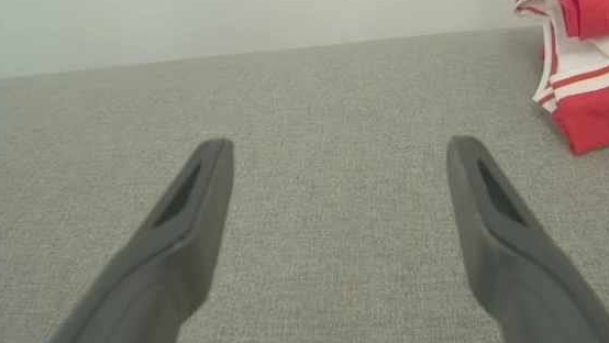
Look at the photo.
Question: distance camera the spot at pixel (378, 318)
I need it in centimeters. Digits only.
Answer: 19.6

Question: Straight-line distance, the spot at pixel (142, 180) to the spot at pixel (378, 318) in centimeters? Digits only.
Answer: 15.6

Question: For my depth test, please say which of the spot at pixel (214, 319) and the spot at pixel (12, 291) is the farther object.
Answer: spot at pixel (12, 291)

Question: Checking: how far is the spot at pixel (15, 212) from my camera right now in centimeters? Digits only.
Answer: 29.4

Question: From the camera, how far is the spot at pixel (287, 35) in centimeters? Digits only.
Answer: 57.5

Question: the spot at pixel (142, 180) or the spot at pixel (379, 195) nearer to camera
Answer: spot at pixel (379, 195)

